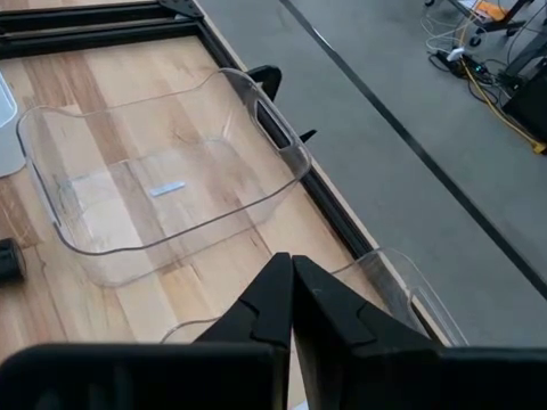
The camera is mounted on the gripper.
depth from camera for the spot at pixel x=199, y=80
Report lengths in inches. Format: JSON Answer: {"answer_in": 23.1}
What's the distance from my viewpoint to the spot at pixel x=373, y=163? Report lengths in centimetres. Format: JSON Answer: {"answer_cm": 196.8}
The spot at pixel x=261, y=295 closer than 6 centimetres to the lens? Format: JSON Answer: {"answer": false}
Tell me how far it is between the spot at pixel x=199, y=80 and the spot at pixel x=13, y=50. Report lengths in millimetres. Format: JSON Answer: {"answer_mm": 261}
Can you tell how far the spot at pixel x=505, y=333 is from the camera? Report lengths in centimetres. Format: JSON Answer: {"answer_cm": 159.9}
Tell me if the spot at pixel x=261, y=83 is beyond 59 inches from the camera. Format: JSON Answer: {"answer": false}
